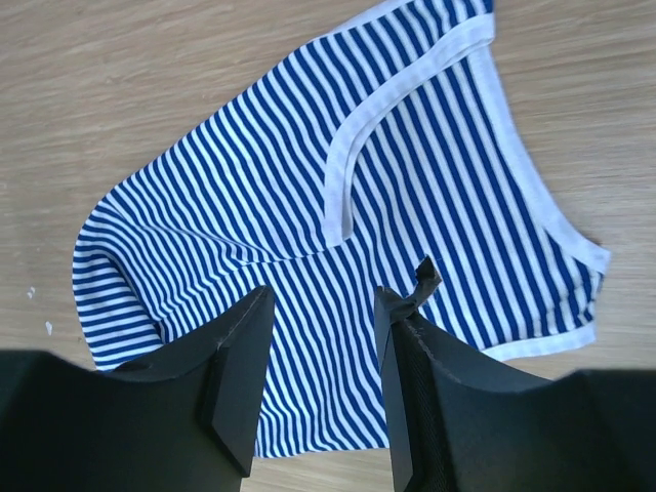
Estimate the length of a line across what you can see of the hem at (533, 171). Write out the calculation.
Actual size ~ 14.2 cm
Edge pixels: (467, 59), (591, 268)
Apparent size = sqrt((591 - 467)**2 + (268 - 59)**2) = 243 px
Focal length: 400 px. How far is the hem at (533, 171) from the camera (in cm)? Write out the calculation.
Distance from the camera = focal length * actual size / apparent size = 400 * 14.2 / 243 = 23.4 cm
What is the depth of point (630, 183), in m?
0.22
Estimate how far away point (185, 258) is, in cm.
33.7
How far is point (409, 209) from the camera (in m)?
0.26
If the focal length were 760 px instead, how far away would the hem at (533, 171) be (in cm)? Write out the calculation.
Distance from the camera = focal length * actual size / apparent size = 760 * 14.2 / 243 = 44.4 cm
